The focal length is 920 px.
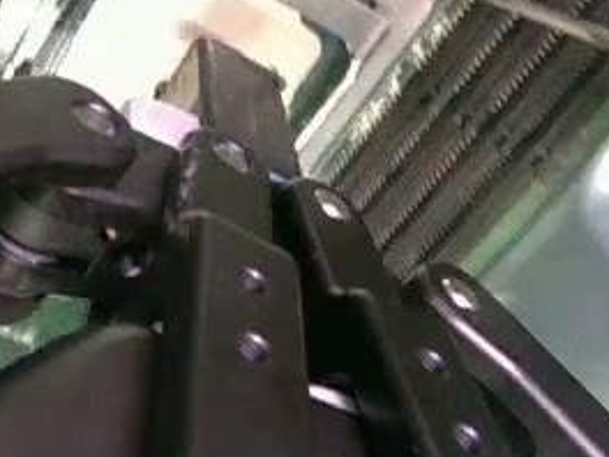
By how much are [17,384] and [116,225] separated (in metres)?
0.04

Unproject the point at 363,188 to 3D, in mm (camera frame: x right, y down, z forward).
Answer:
(13, -9, 208)

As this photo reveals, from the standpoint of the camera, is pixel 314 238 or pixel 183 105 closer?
pixel 314 238

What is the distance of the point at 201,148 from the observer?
121 millimetres

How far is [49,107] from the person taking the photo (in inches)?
4.19

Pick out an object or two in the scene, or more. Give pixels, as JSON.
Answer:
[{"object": "thin wire lever", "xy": [589, 38]}]

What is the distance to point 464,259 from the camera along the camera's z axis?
0.734 feet

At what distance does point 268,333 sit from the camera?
0.09 meters

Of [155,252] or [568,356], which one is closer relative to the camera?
[155,252]

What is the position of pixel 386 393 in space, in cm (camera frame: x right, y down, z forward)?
(0.8, 1.6, 9.3)

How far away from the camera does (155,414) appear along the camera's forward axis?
0.08m

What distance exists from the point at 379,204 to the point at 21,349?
95mm

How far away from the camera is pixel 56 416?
7.2 centimetres

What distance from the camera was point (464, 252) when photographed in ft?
0.73

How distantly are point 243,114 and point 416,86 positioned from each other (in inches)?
2.52

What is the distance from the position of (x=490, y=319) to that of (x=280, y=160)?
39 millimetres

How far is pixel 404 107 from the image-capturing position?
198 millimetres
